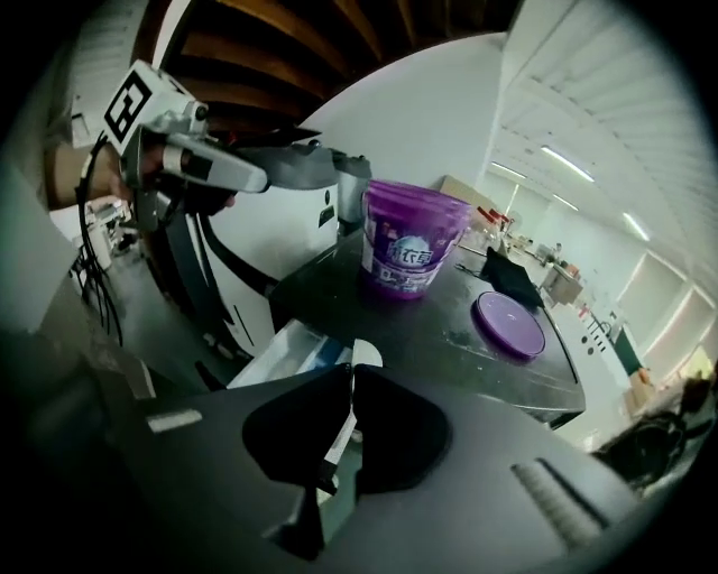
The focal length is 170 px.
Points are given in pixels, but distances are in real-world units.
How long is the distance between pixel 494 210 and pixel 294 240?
0.897m

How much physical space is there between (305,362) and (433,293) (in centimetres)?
25.2

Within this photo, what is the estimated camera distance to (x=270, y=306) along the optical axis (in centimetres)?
26.0

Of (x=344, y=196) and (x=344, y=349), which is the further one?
(x=344, y=196)

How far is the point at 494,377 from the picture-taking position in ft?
0.554

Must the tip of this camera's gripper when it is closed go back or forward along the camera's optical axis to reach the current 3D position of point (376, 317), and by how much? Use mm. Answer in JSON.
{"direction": "forward", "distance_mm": 136}

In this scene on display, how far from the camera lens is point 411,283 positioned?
25.4 cm

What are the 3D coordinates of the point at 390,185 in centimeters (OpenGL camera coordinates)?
(4.3, 11.7, -19.0)

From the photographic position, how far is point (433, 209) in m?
0.179

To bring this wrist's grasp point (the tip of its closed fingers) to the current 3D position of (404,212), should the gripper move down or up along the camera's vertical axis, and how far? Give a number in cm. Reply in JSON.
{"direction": "up", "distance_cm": 13.5}

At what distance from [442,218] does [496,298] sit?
25.5 cm

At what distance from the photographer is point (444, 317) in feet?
0.836

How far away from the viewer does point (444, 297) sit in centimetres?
29.8

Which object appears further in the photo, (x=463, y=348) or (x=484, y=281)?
(x=484, y=281)

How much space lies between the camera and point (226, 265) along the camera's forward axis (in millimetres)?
440

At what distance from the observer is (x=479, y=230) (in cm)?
71.2

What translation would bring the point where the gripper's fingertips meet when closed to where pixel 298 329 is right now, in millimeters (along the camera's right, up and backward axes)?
(-91, -31, -172)

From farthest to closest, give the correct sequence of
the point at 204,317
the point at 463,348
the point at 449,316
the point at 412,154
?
the point at 412,154, the point at 204,317, the point at 449,316, the point at 463,348

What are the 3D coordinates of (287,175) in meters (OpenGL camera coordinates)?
(-0.170, 0.264, -0.369)

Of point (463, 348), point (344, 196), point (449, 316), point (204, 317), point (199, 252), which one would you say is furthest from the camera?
point (344, 196)

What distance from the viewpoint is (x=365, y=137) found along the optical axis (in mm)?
1165

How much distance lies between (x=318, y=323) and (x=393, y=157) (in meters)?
1.485

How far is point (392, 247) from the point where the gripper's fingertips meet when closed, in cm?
16.5

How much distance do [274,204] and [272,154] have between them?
0.136 meters

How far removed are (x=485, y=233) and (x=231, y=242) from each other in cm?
102.9

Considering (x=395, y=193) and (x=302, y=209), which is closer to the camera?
(x=395, y=193)

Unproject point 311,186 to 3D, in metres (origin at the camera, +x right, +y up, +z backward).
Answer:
(-0.126, 0.267, -0.439)
